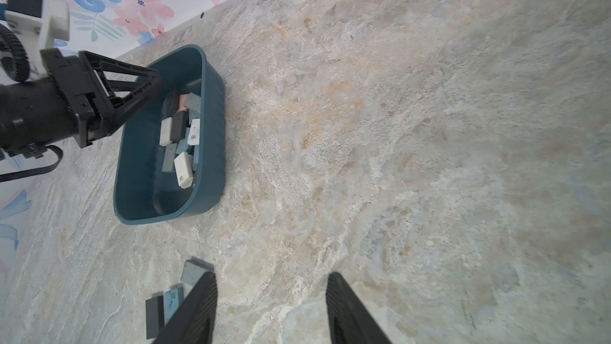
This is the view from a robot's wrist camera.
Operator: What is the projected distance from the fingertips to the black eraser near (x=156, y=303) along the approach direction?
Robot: 13.9 cm
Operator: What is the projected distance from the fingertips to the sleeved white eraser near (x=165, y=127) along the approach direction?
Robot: 32.4 cm
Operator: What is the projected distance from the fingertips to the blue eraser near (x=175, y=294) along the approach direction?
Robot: 13.8 cm
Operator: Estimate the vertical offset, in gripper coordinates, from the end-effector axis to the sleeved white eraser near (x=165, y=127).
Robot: Down by 6.2 cm
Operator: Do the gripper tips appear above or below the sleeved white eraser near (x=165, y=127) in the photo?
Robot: Below
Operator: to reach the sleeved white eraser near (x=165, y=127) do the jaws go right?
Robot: No
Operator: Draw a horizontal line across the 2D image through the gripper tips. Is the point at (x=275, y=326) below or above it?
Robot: Below
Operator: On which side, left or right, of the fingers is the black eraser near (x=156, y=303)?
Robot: Left
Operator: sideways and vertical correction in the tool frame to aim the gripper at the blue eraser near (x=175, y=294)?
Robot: Left by 13.2 cm / down by 21.3 cm
